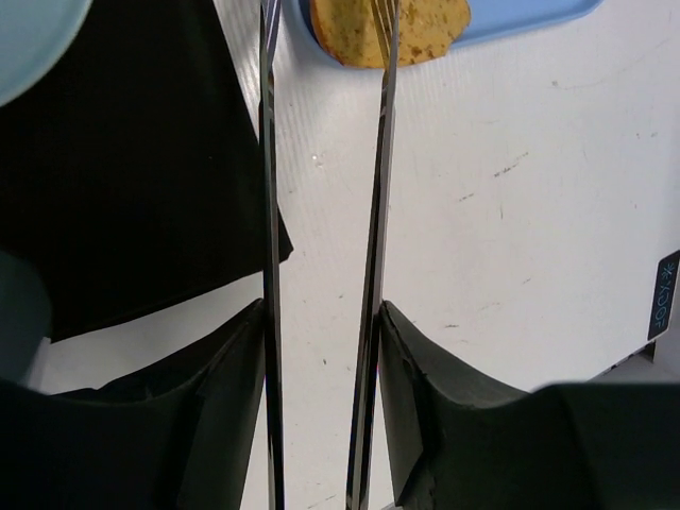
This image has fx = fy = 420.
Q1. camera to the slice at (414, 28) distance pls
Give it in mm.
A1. 213 millimeters

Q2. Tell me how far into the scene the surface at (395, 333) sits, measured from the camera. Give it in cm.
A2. 10.8 centimeters

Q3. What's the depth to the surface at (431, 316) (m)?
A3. 0.327 meters

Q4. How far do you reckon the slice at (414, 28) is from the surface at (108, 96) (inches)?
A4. 6.0 inches

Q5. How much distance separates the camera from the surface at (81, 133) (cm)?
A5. 18.2 centimeters

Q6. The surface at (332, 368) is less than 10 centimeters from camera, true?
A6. no

